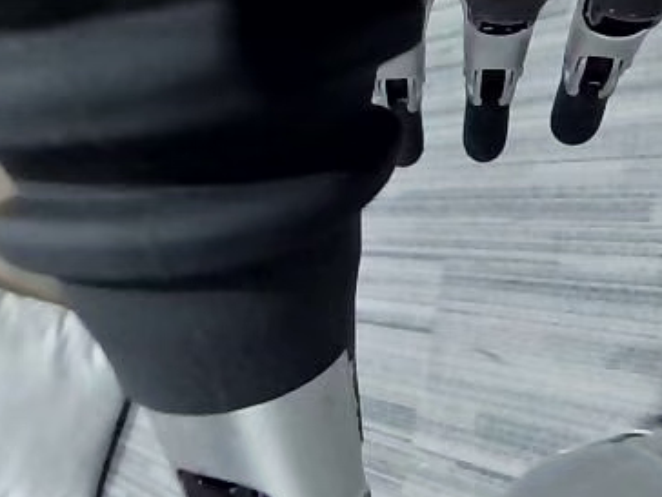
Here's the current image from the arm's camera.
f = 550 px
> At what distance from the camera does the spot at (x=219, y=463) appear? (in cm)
I'd estimate 6.7cm.
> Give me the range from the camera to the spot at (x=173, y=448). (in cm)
7.1cm from the camera.
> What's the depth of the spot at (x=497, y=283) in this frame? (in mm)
It's roughly 675mm from the lens.
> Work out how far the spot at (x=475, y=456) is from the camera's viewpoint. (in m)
0.631m, roughly.
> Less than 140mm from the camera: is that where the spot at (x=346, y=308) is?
yep
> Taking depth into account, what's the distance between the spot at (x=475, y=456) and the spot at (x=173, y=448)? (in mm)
Best guess: 630mm.
